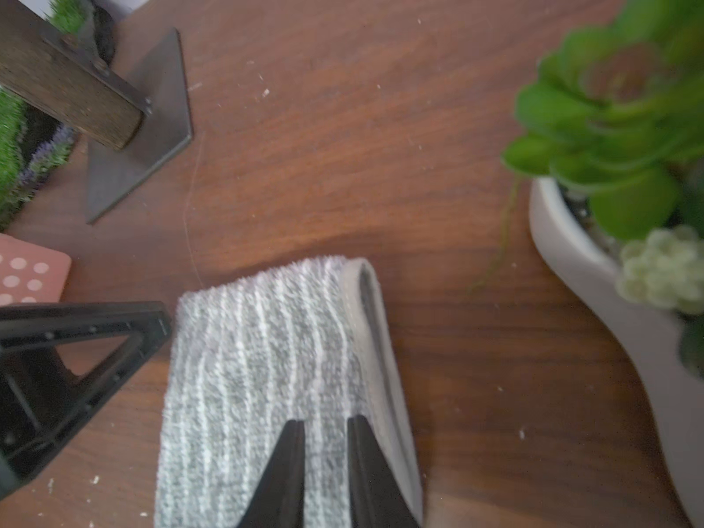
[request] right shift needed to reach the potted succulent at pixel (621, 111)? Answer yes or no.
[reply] yes
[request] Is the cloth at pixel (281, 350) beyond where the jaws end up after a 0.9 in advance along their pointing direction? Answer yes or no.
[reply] yes
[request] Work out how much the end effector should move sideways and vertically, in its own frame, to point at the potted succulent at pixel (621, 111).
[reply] right 70 mm / up 87 mm
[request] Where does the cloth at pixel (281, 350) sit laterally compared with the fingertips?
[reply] left 15 mm
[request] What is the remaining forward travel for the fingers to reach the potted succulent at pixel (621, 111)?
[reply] 14 mm
